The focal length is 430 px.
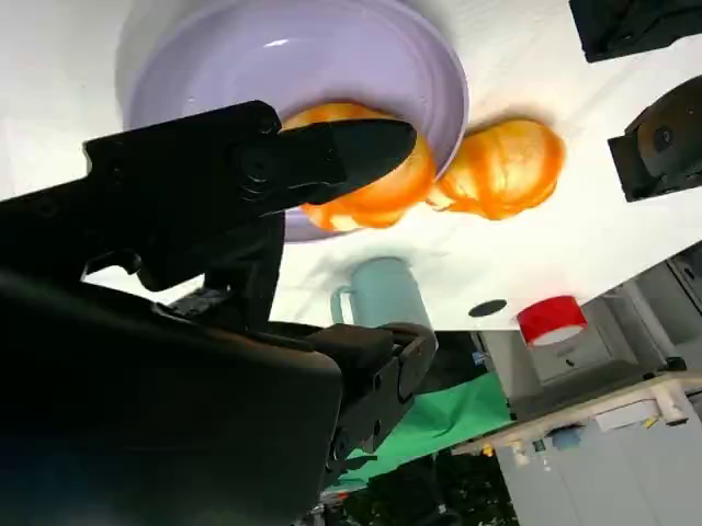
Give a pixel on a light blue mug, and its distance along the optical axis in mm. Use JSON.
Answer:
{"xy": [378, 301], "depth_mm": 417}

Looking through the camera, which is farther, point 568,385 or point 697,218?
point 568,385

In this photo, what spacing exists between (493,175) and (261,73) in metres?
0.169

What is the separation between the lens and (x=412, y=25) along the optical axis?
0.211 m

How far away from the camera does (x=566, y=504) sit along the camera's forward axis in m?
2.150

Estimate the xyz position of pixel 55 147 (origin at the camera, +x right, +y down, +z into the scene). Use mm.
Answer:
(-173, -70, 248)

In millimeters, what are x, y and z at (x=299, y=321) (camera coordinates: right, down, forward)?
(-64, 68, 539)

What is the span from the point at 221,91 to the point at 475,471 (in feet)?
14.421

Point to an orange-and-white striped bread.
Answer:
(374,191)

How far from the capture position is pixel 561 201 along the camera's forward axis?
411 mm

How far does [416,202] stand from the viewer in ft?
0.982

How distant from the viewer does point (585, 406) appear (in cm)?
169.3

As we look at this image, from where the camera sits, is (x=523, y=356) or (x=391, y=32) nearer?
(x=391, y=32)

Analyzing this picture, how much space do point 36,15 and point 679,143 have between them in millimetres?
257

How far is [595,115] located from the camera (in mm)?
316

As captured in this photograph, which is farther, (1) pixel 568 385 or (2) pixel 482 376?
(1) pixel 568 385

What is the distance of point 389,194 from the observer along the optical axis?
28.8 cm

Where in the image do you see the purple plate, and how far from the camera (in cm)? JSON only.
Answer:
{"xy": [297, 66], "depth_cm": 23.4}

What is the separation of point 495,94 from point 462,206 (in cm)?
9.0

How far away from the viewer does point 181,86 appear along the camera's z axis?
226 mm
